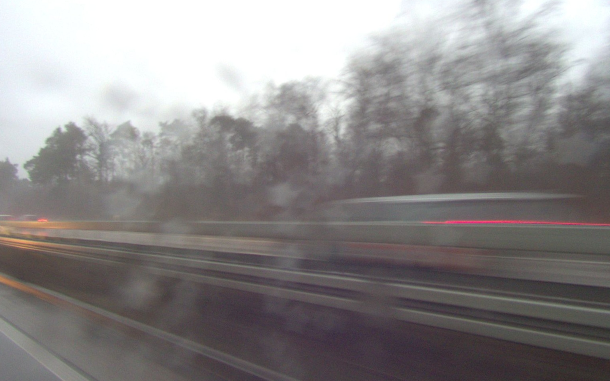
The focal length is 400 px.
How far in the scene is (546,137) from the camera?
1098 inches

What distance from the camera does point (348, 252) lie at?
13.0 ft

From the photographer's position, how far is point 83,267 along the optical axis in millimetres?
10512

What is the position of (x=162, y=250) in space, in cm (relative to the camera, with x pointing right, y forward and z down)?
(-270, 754, 112)

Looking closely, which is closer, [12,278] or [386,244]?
[386,244]

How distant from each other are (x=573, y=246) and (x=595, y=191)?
3327mm

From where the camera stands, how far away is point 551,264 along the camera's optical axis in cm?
288

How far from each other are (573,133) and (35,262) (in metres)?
27.2

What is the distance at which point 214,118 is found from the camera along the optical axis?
226 cm

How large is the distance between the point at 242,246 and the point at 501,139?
36.0 metres

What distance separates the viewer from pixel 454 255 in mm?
3343

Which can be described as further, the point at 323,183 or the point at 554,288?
the point at 323,183

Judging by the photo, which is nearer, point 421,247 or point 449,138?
point 421,247

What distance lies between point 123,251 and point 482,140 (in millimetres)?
26309

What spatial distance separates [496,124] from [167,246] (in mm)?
29073

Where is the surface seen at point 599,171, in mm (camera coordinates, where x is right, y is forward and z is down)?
(3959, 5297, -243)

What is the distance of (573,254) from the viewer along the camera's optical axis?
9.03ft

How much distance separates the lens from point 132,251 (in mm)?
8327

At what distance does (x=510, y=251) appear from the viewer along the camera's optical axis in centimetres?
304

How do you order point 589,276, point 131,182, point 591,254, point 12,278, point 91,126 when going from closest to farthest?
1. point 591,254
2. point 589,276
3. point 12,278
4. point 131,182
5. point 91,126

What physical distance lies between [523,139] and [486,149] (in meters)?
2.81

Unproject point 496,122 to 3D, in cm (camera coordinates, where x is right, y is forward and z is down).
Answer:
(1425, 2960, -493)

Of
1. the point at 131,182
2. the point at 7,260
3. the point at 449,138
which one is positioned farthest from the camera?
the point at 131,182
